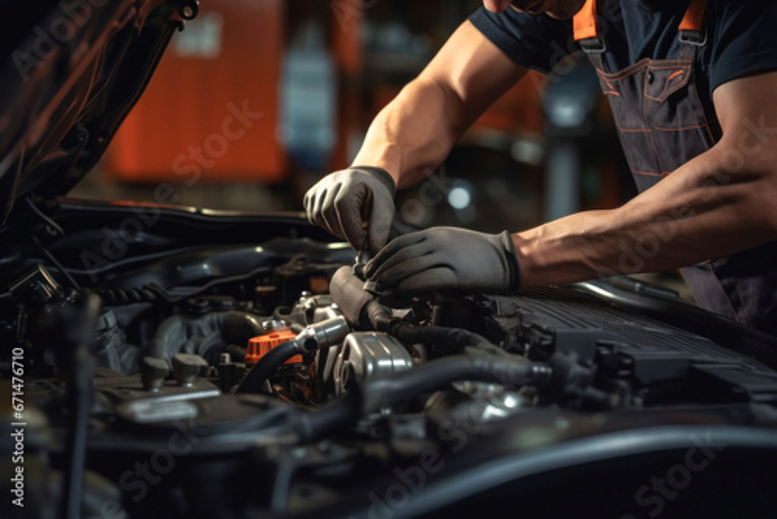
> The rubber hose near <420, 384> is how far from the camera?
1.08m
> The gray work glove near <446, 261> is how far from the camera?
1.33m
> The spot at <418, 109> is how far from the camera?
1.78m
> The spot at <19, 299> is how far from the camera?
1.35m
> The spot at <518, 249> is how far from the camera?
1.38m
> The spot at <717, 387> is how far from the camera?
1.15m
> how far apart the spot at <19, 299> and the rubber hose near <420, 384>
0.55m
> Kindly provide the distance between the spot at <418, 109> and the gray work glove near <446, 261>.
0.51m
